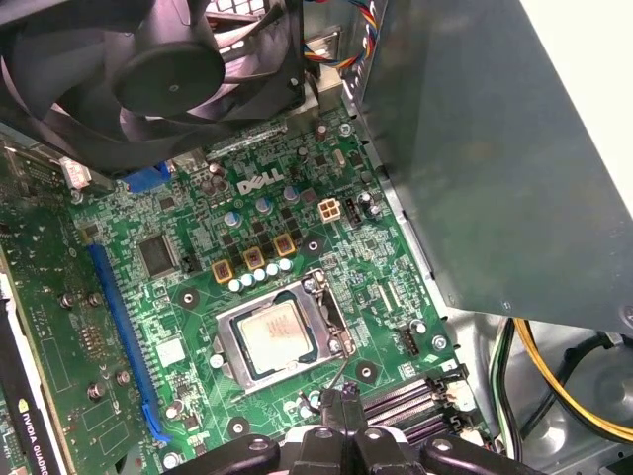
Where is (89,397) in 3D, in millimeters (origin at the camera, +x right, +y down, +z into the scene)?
(-95, 65, 161)

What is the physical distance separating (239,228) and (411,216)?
99 millimetres

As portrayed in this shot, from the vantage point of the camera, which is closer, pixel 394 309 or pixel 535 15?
pixel 535 15

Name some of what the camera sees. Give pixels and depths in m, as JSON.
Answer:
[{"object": "cpu", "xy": [273, 336], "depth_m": 0.210}, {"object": "motherboard", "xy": [188, 296], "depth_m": 0.218}]

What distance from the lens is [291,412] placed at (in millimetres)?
212

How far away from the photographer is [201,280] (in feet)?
0.722

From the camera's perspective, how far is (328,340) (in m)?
0.214

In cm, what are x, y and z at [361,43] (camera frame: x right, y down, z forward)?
(2.1, -9.3, 18.2)

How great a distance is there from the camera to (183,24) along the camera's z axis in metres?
0.115

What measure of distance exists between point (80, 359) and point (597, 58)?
203mm

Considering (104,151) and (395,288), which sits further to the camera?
(395,288)

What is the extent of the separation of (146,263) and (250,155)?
0.085 m

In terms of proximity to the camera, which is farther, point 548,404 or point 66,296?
point 548,404

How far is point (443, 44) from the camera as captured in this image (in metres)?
0.123

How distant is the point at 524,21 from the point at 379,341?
16.7 centimetres

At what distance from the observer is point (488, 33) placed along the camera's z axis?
0.332 ft

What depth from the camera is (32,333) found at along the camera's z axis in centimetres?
14.6

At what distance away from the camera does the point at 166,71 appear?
4.77 inches
